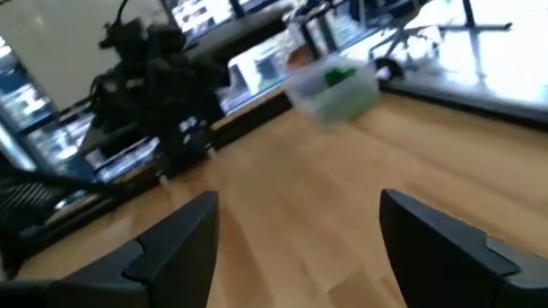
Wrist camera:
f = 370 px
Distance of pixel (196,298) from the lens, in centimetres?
8.3 cm.

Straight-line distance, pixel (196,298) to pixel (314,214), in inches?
14.1 in.

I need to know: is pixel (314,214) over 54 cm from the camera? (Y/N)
N.

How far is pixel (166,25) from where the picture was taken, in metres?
0.576 m.

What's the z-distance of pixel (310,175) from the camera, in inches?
20.3 in.

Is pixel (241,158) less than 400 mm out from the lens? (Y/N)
N.

